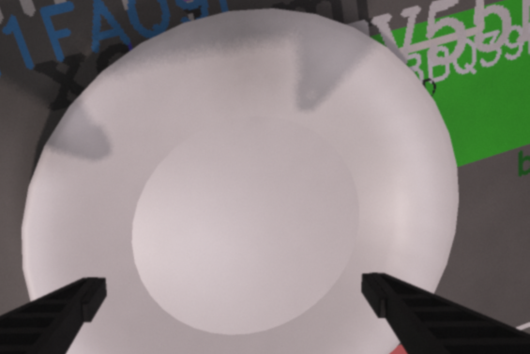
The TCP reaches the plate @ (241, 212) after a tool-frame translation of 0.4 cm to the right, 0.1 cm up and 7.1 cm forward.
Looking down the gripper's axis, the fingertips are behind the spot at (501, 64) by 9.6 cm.
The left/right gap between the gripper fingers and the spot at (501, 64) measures 11.8 cm to the right.
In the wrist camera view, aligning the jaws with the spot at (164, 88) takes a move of 2.4 cm to the left and 5.1 cm up.
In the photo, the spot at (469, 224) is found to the right of the gripper.
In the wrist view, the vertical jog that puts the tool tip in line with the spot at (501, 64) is 6.1 cm up.
